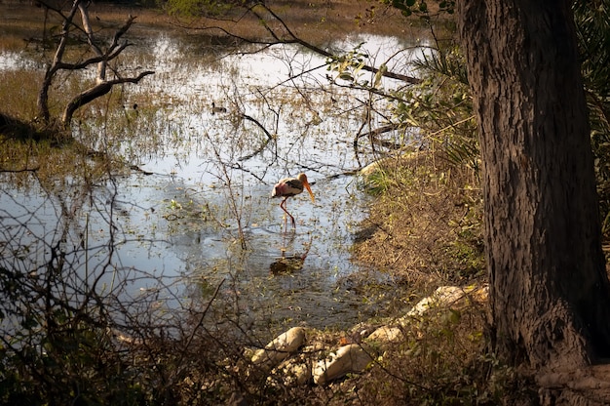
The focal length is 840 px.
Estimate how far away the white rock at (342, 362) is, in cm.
541.0
